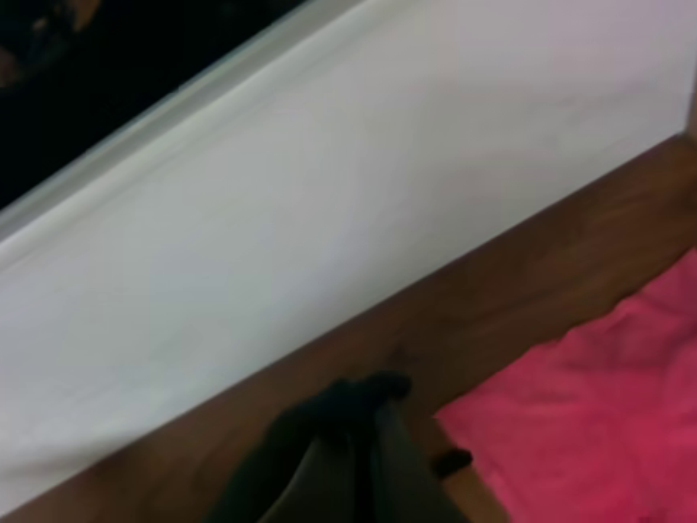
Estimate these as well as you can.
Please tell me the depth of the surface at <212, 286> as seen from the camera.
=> 54.3 centimeters.
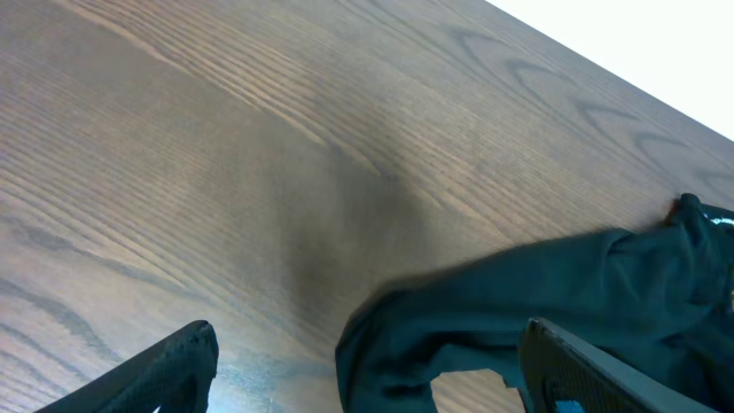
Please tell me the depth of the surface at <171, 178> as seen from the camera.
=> 33.4 centimeters.
